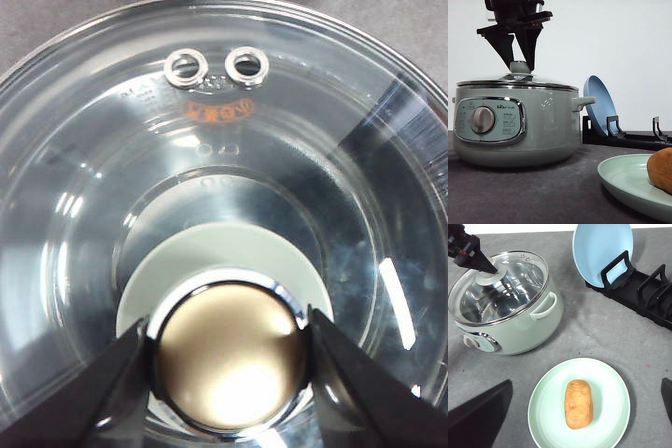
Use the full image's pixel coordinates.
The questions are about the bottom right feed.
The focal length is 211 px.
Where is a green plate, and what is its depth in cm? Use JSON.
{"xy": [545, 410], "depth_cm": 43.1}
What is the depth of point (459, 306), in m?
0.49
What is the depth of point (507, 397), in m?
0.10
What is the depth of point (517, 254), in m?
0.54
